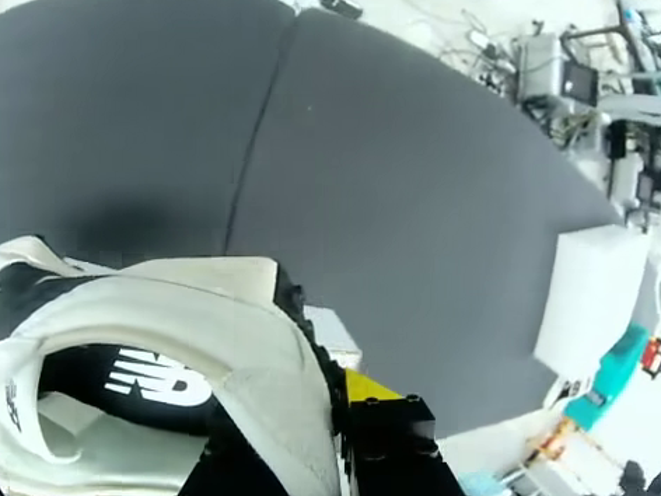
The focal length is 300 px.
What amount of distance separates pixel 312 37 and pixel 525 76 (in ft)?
4.80

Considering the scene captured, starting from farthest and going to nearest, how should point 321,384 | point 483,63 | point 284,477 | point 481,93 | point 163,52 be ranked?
point 483,63
point 481,93
point 163,52
point 321,384
point 284,477

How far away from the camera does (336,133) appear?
33.0 centimetres

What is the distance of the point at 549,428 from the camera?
2747mm

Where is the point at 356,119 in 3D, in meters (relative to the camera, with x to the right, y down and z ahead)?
(0.032, -0.154, 0.332)

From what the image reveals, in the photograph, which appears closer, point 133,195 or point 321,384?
point 321,384

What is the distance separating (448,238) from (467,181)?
90mm

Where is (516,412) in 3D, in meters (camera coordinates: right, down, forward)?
(0.540, 0.468, 0.632)

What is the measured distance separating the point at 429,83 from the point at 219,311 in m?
0.40

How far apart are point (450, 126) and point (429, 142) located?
4.6 cm

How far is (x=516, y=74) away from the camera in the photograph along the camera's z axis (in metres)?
1.15

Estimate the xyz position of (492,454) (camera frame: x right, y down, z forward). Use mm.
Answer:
(1793, 2233, 2287)

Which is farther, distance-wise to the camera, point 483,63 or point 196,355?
point 483,63

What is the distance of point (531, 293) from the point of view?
501mm

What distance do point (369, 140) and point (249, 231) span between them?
17.9 centimetres

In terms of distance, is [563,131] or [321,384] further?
[563,131]

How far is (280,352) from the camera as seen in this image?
78 millimetres

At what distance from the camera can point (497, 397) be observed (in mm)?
569

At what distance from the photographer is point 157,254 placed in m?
0.31

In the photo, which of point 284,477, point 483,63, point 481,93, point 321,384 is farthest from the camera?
point 483,63

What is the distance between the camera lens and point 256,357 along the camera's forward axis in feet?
0.24

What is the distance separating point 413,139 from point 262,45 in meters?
0.22

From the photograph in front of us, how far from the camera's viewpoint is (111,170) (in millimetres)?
266
